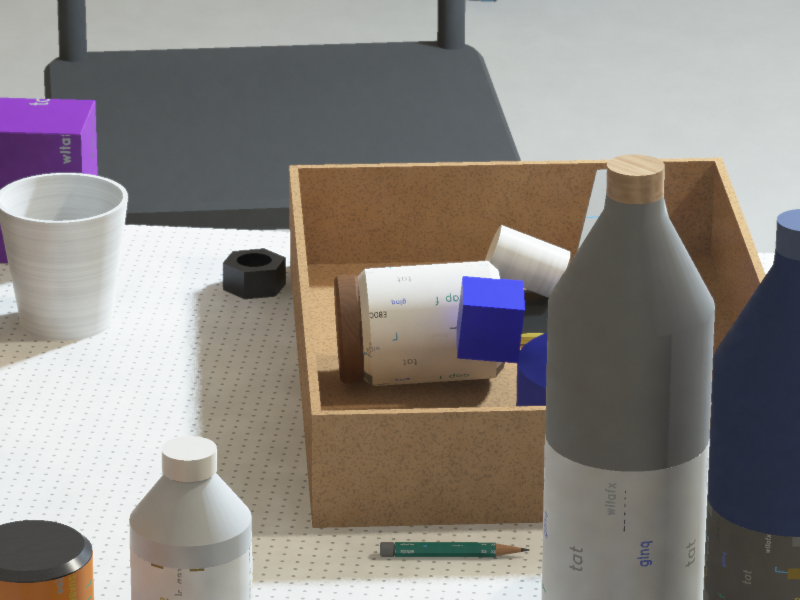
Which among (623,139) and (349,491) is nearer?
(349,491)

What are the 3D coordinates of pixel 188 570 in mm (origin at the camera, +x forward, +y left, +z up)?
(2033, 114, -146)

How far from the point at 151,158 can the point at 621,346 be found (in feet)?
5.265

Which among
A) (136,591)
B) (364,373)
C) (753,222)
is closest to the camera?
(136,591)

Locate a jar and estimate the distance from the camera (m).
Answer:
(405, 325), 2.392 m

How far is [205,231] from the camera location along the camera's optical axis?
2.680 metres

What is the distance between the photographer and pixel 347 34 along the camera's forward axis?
518.8 cm

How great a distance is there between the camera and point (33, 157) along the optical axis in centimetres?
259.1

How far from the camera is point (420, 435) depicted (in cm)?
223.9

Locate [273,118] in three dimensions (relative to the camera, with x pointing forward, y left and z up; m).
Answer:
(3.609, 0.121, 0.174)

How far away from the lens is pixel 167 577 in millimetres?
2037

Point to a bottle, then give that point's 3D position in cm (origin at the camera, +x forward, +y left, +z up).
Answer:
(190, 531), at (202.9, 11.3, -12.5)

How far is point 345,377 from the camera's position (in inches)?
94.96

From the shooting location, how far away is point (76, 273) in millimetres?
2481

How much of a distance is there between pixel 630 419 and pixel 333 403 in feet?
1.548

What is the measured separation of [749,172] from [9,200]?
91.40 inches

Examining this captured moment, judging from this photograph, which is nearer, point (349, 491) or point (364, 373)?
point (349, 491)

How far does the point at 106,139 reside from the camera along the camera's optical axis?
11.668 feet

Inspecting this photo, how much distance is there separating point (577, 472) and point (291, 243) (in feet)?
2.042
